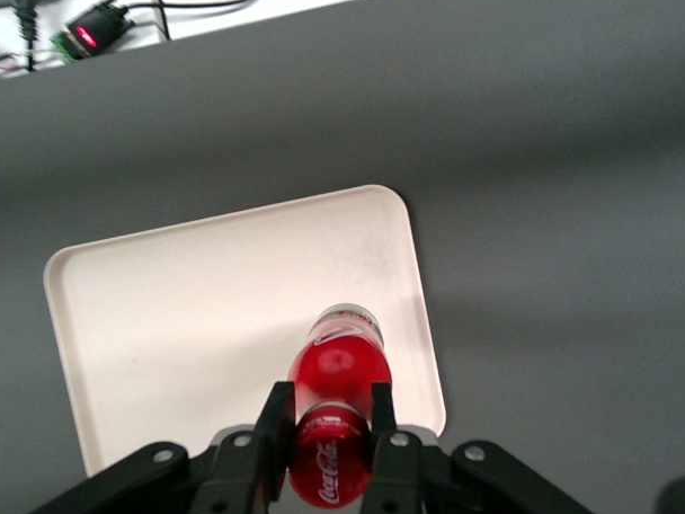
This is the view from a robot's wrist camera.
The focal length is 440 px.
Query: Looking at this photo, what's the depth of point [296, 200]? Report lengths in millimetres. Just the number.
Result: 433
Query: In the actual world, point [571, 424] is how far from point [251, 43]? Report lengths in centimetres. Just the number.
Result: 49.9
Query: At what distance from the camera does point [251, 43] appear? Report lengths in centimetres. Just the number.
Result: 43.3
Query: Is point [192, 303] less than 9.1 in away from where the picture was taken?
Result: No.
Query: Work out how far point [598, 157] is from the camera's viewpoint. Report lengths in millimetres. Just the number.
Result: 413
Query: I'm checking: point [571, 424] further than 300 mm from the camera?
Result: Yes.
